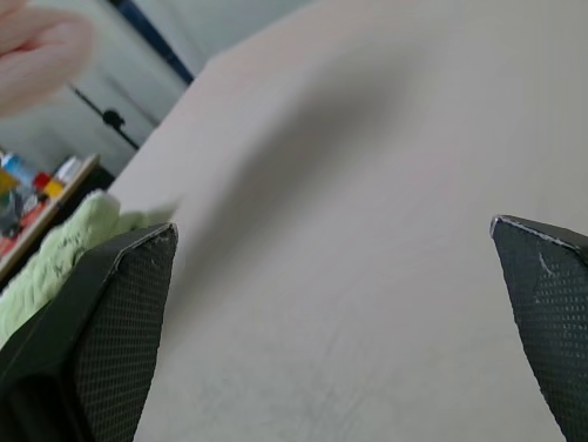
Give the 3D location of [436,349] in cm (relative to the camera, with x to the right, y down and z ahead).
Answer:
(5.4, 4.8, 17.6)

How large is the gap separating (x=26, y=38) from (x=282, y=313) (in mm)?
230

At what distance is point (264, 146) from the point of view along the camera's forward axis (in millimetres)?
438

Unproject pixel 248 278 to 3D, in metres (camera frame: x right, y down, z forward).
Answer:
(-0.030, 0.037, 0.305)

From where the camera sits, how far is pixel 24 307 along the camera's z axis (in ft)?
1.44

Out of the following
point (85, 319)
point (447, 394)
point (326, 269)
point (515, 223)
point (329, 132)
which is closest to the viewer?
point (85, 319)

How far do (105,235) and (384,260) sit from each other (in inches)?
12.32

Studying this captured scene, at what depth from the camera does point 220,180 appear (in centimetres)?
45.5

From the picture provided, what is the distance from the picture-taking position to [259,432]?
208 millimetres

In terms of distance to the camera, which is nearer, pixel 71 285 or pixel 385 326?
pixel 71 285

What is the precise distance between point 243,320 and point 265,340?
0.03 m

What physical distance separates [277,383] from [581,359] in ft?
0.55

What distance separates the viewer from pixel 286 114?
452 millimetres

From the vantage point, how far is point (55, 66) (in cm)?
28.4

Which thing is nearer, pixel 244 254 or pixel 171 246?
pixel 171 246

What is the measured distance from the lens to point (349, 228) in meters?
0.27

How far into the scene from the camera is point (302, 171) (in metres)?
0.35

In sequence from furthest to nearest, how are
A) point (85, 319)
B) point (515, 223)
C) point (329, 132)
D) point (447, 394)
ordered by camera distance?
point (329, 132), point (447, 394), point (515, 223), point (85, 319)

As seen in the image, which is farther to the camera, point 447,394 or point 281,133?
point 281,133

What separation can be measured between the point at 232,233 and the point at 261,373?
14.9cm

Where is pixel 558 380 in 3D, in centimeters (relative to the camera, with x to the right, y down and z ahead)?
(4.5, 2.7, 7.9)

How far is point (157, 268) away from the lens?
0.298 ft

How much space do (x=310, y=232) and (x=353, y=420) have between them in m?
0.13
